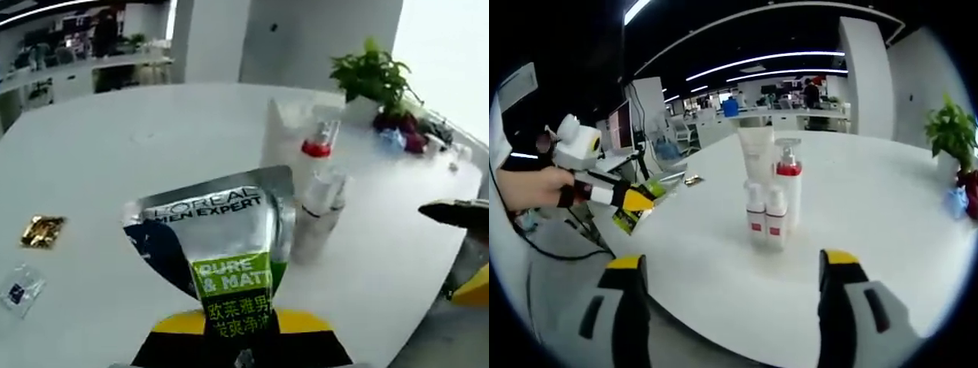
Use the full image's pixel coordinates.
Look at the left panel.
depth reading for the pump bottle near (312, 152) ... 27.4 centimetres
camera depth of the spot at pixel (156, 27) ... 417.4 centimetres
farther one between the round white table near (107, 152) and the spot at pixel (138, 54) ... The spot at pixel (138, 54)
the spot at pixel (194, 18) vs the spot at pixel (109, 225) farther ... The spot at pixel (194, 18)
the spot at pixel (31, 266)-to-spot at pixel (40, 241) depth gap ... 3.5 centimetres
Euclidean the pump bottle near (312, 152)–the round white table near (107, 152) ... 40.9 centimetres
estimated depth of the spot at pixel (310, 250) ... 28.0 centimetres
